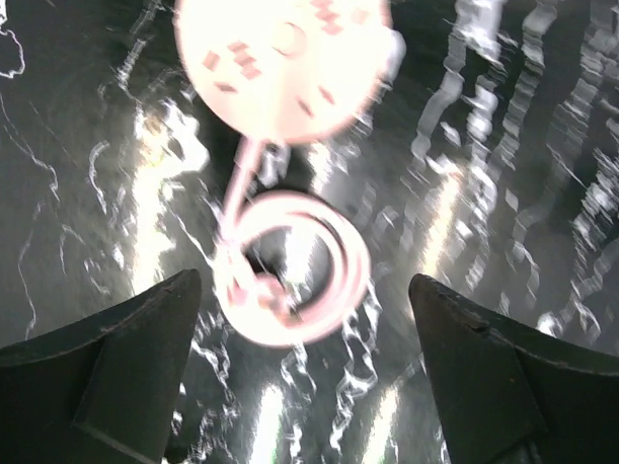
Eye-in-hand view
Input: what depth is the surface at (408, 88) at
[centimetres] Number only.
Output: 23.4
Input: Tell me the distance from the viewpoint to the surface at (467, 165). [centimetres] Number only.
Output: 25.8
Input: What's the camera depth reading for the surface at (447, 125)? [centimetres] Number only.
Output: 24.6
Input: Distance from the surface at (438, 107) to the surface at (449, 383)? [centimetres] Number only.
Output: 18.1
